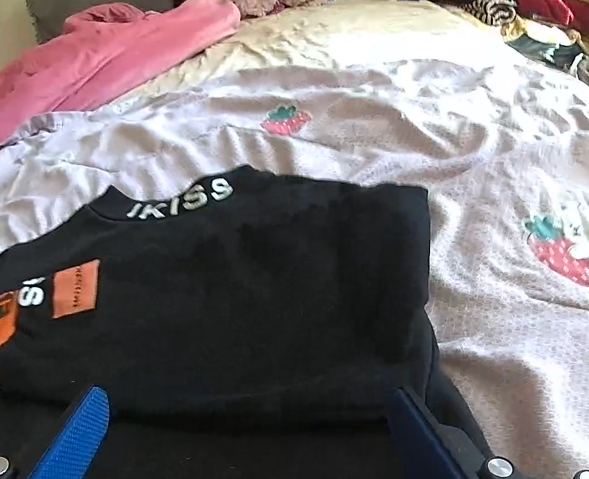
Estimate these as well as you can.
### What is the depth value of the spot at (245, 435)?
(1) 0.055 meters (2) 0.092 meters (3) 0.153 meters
3

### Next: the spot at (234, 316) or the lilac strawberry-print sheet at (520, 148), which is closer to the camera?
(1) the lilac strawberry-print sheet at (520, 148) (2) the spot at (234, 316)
2

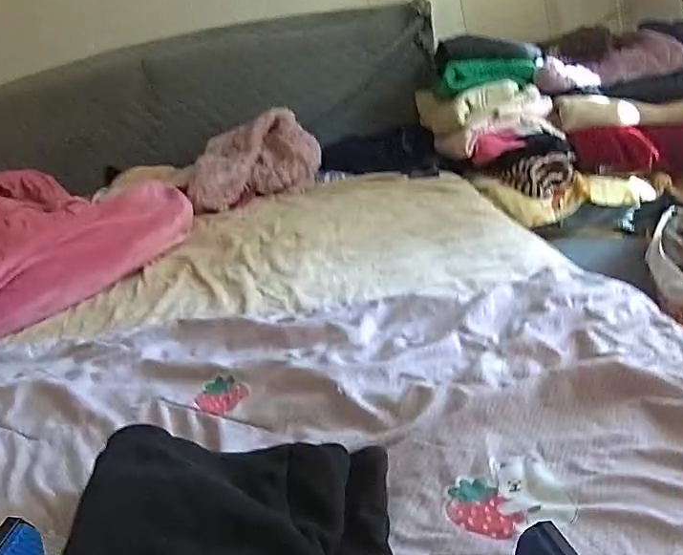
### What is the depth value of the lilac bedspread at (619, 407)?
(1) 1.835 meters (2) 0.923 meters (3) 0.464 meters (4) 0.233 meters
3

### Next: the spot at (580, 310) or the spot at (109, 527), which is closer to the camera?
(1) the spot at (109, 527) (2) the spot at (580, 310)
1

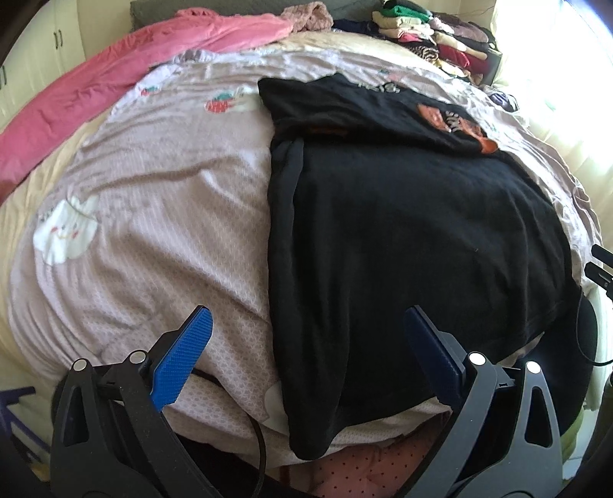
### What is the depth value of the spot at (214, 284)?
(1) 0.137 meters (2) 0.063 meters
1

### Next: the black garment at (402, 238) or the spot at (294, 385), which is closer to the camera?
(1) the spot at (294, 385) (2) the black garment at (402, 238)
1

